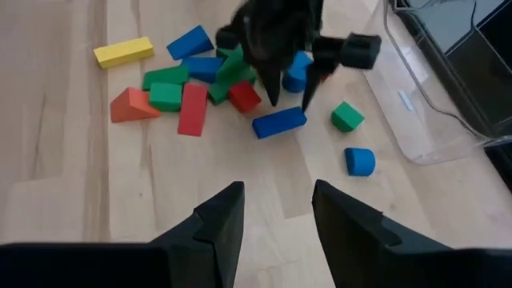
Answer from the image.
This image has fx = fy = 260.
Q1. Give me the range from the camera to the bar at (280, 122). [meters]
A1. It's about 0.346 meters away.

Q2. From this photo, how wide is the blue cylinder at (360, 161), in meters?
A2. roughly 0.037 meters

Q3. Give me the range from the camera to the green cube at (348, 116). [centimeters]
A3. Roughly 36.1 centimeters from the viewpoint.

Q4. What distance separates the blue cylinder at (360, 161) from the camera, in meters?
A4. The camera is 0.335 meters from the blue cylinder at (360, 161).

